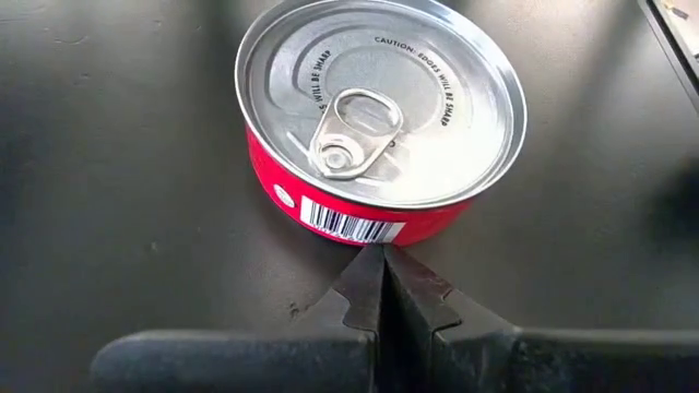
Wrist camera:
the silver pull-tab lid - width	0.020 metres
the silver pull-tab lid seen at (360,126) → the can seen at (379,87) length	0.016 metres
